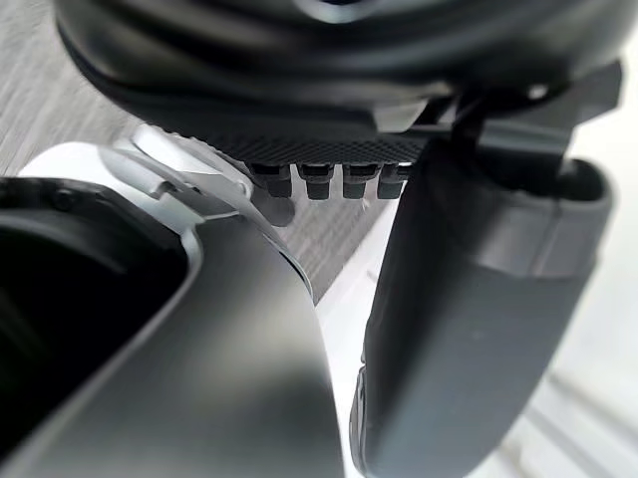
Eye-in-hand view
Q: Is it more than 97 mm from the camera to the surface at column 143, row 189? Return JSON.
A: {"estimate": true}
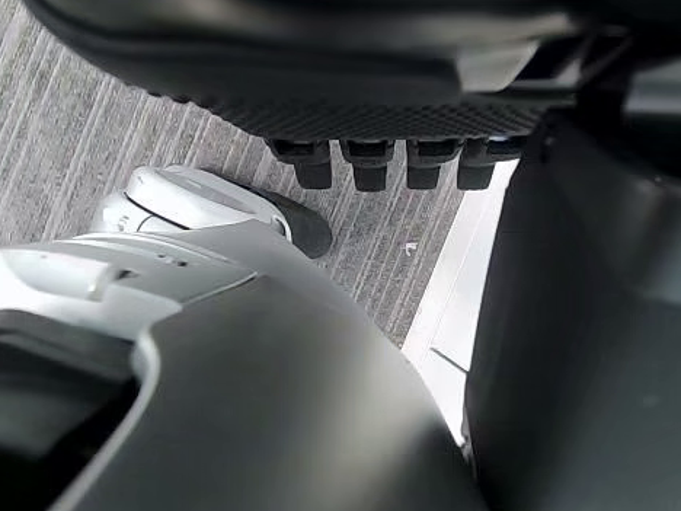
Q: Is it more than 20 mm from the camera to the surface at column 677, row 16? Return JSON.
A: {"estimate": true}
